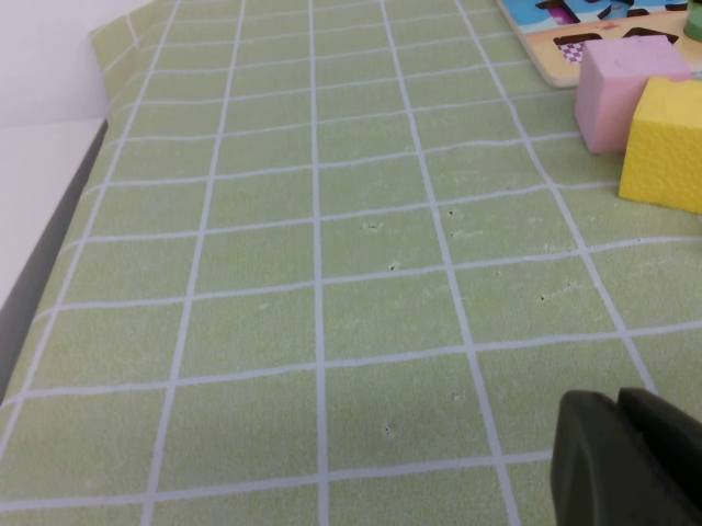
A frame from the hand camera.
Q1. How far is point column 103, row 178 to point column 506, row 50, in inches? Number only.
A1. 10.5

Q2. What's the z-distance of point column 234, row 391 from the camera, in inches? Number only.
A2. 10.1

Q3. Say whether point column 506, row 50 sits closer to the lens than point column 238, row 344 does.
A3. No

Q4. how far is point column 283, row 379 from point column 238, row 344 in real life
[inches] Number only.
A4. 1.1

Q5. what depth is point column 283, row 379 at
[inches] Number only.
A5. 10.2

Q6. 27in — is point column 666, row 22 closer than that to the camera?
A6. Yes

